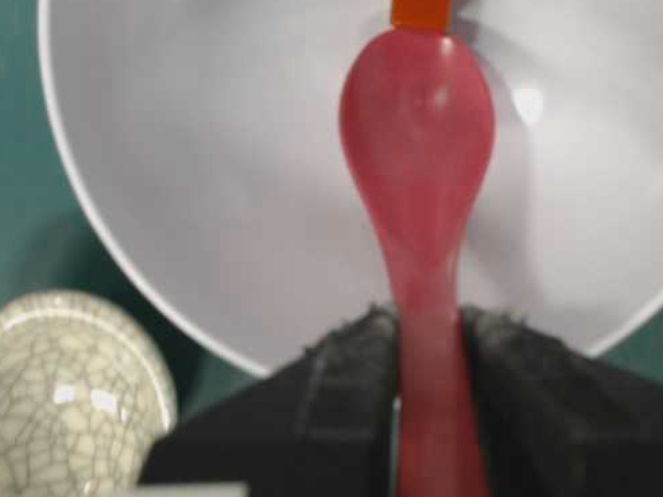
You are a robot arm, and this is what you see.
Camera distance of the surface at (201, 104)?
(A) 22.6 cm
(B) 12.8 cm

A

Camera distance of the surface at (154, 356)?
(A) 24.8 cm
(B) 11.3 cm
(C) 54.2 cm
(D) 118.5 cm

A

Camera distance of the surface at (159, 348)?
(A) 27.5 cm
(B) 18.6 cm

A

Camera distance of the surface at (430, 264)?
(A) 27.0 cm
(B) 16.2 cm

B

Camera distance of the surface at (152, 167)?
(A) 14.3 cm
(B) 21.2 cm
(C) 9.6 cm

B

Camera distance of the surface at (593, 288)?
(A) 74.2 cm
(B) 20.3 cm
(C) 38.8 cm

B

